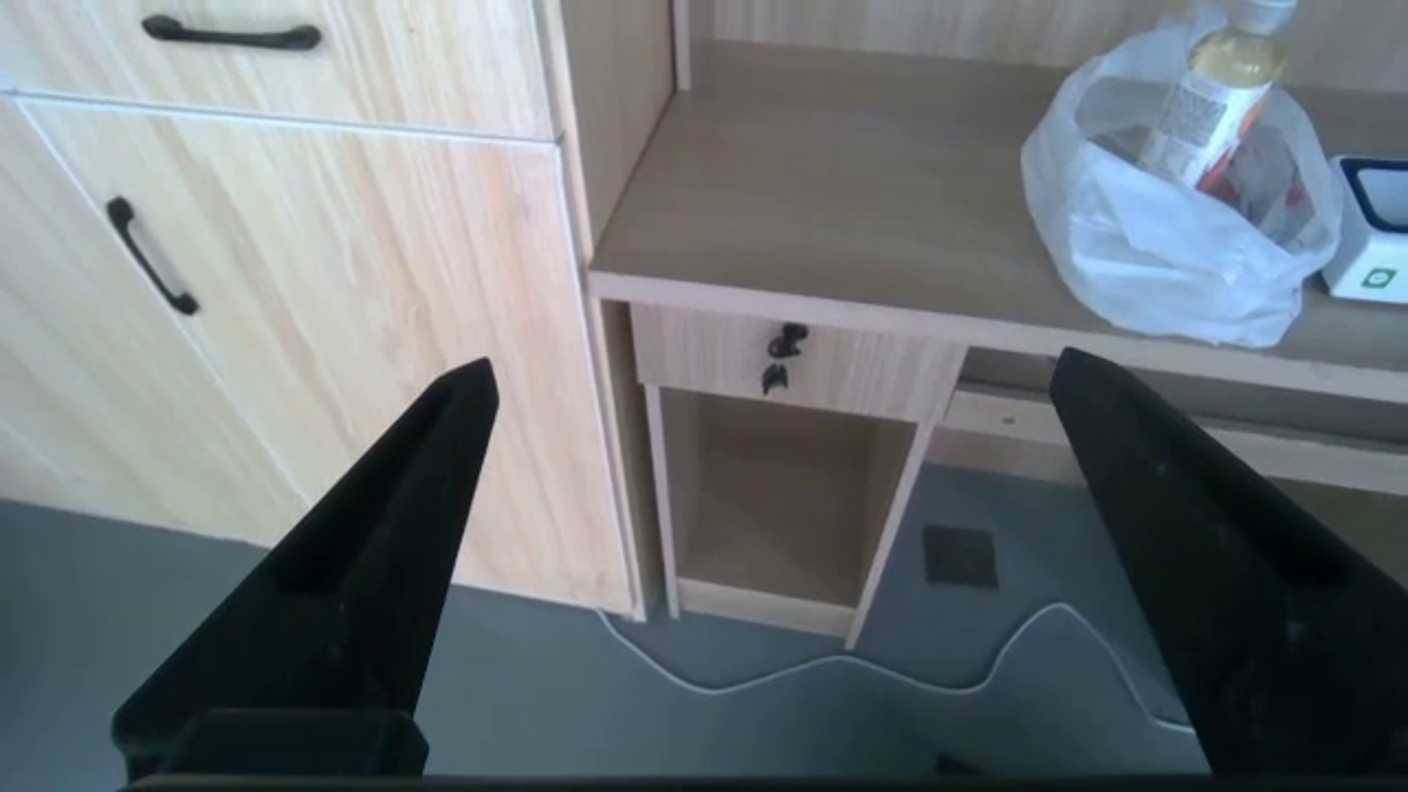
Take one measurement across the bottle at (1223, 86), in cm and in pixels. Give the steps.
Actual size ~ 6.1 cm
Edge pixels: (1189, 69), (1259, 105)
Size in the image = sqrt((1259 - 1189)**2 + (105 - 69)**2) = 79 px
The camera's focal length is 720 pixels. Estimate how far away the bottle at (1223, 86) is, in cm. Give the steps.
Distance from the camera = focal length * actual size / size in the image = 720 * 6.1 / 79 = 55.6 cm
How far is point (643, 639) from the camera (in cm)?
106.0
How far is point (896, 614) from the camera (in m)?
1.086
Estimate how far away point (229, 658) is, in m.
0.072
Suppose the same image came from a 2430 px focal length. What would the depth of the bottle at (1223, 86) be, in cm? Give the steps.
Distance from the camera = focal length * actual size / size in the image = 2430 * 6.1 / 79 = 187.6 cm
